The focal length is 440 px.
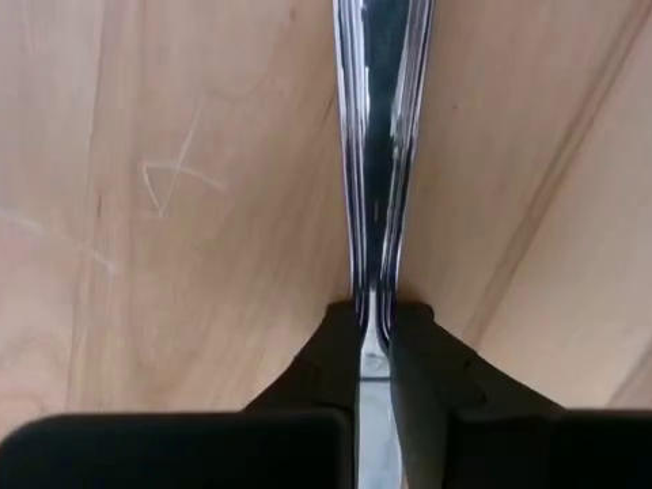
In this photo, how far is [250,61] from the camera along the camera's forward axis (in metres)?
0.07

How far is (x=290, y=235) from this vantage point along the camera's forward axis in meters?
0.08

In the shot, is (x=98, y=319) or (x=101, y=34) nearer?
(x=101, y=34)

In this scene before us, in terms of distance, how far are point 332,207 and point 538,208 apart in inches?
1.49

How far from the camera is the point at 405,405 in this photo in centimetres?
8.2

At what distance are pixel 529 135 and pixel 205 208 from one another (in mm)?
59

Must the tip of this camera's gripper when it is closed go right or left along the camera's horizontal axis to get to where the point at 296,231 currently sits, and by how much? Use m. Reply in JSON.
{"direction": "left", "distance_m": 0.018}

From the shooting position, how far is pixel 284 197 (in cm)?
8.0

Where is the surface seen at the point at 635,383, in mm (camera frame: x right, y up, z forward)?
(68, -31, 94)

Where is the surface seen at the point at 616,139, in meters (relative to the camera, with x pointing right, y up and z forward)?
(0.050, 0.018, 0.074)

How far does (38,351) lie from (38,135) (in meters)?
0.05

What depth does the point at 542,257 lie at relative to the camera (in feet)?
0.27

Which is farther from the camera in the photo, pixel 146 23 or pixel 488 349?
pixel 488 349

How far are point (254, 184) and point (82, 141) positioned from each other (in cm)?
3.0

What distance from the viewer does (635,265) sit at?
0.272 ft

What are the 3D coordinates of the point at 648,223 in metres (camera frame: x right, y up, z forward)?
(0.060, 0.004, 0.079)

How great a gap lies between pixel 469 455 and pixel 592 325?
0.169 ft

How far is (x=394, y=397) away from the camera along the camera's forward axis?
90 mm

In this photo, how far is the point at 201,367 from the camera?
0.10 meters

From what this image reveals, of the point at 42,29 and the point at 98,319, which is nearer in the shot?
the point at 42,29

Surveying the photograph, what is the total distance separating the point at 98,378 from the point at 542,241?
98mm

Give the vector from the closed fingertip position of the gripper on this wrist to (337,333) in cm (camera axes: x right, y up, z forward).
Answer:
(-1.0, 0.3, -2.5)

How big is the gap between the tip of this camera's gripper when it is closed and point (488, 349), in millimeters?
28

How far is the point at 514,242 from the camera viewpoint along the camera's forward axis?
3.24 inches
